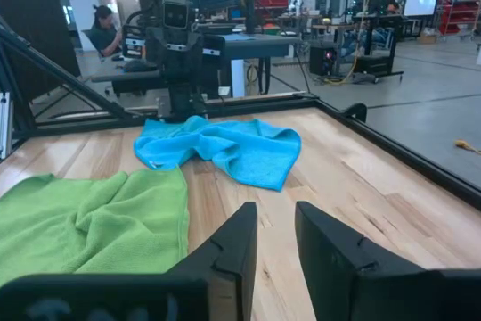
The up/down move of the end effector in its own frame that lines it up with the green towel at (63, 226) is 15.1 cm down.
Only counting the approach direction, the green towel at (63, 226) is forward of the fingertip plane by 22.0 cm.
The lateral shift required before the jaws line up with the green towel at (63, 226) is 24.9 cm to the left.
